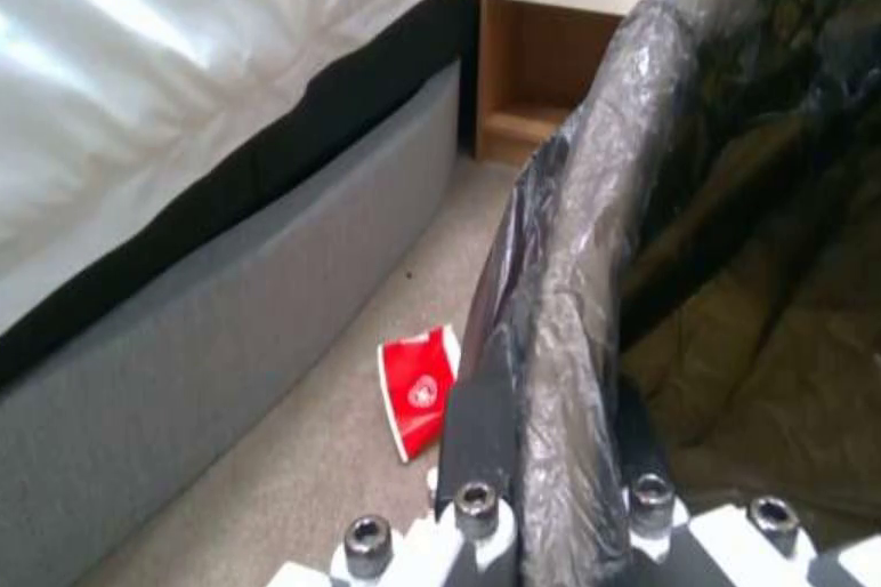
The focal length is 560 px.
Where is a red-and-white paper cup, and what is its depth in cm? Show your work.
Location: (418, 368)
Endpoints: (414, 335), (433, 440)
Span in pixels = √((433 − 414)² + (440 − 335)²) = 107 px
Real span ≈ 13.3 cm
Depth = focal length × real span / span in pixels = 560 × 13.3 / 107 = 69.6 cm
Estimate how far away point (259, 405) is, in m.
0.640
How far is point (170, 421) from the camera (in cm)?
53.2
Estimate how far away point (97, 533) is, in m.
0.497
